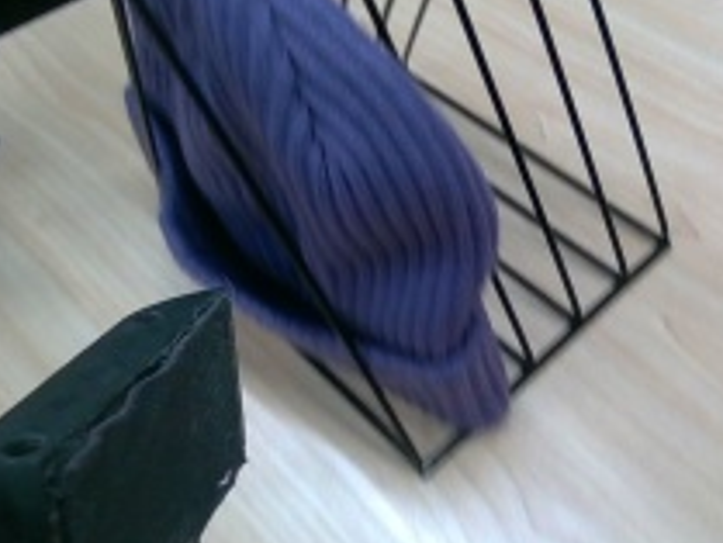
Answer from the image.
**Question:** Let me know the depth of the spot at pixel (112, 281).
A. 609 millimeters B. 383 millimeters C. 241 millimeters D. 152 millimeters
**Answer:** B

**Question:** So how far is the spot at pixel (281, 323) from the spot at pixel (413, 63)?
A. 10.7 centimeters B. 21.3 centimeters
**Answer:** B

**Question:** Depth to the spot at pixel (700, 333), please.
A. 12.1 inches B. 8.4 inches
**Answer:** A

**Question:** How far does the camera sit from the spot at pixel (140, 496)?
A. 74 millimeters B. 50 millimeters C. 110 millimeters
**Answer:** A

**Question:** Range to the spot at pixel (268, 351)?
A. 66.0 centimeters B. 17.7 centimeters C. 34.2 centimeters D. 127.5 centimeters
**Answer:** C

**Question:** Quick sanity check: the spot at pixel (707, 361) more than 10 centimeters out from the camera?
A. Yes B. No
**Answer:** A

